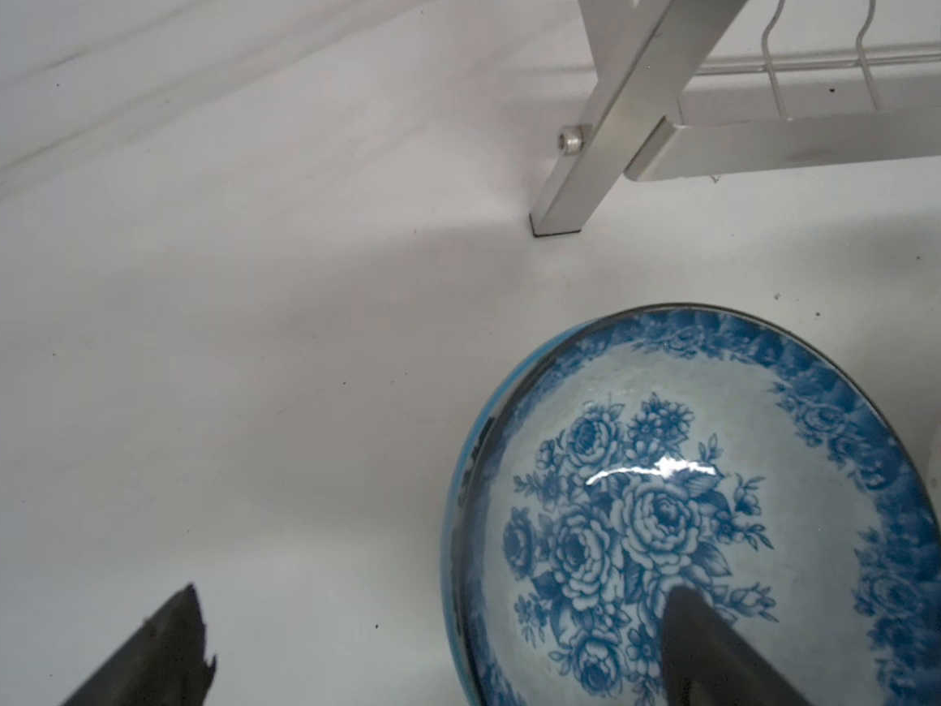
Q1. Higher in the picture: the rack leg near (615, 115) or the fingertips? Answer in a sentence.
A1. In the picture, the rack leg near (615, 115) appears higher than the fingertips.

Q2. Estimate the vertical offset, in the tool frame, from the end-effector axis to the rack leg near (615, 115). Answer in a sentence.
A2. The up/down move of the end effector in its own frame that lines it up with the rack leg near (615, 115) is 6.5 cm up.

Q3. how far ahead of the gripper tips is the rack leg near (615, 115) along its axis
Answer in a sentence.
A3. To be level with the rack leg near (615, 115), the gripper must still advance 9.5 cm.

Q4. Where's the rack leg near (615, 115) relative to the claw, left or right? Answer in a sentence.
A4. With respect to the fingers, the rack leg near (615, 115) is located on the right.

